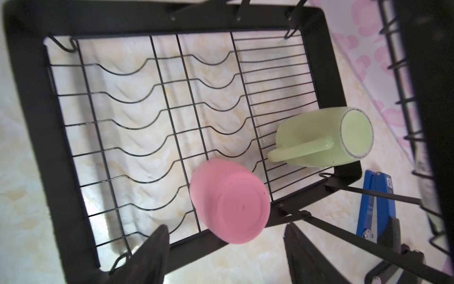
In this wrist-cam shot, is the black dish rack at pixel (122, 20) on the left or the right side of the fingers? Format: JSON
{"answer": "left"}
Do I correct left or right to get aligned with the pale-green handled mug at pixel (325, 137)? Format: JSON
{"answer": "right"}
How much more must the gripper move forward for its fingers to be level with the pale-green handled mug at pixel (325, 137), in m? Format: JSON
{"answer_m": 0.109}
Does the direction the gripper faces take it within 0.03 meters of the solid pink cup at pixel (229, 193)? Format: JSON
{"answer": true}
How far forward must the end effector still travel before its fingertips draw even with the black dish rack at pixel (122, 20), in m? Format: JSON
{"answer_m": 0.180}
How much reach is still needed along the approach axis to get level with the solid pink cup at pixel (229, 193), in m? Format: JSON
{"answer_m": 0.043}
